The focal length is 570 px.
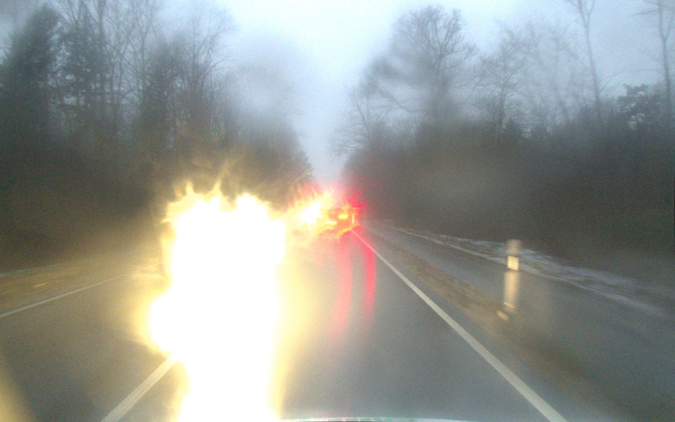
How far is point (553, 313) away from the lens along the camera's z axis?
8.21 m

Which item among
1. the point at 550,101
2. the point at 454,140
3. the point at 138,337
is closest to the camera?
the point at 138,337

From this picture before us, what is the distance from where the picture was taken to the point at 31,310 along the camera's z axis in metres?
9.31

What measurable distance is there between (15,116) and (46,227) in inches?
311

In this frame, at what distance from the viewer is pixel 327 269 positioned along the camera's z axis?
85.1 feet

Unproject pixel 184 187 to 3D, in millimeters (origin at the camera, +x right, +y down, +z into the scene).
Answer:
(-13320, -1633, 47556)

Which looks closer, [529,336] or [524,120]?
[529,336]

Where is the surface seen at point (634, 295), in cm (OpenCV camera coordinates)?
(582, 168, 1135)

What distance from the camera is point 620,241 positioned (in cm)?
1845

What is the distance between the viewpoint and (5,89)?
25065 millimetres

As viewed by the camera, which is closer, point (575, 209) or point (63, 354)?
point (63, 354)

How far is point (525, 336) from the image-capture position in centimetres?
720

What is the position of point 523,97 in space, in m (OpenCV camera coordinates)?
(8.64, -5.04, 27.24)

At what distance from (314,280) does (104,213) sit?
32.1ft

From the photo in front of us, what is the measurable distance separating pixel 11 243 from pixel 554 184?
65.9 feet

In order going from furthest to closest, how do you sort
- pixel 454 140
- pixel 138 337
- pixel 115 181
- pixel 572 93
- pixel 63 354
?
pixel 454 140 → pixel 115 181 → pixel 572 93 → pixel 138 337 → pixel 63 354

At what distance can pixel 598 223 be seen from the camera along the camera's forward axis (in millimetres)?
18403

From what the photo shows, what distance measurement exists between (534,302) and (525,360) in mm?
2284

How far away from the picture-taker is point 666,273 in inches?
566

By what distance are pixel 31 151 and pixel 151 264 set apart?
8022 millimetres

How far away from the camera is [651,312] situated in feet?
31.5

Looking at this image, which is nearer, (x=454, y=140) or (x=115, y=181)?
(x=115, y=181)

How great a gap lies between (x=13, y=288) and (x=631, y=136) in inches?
675
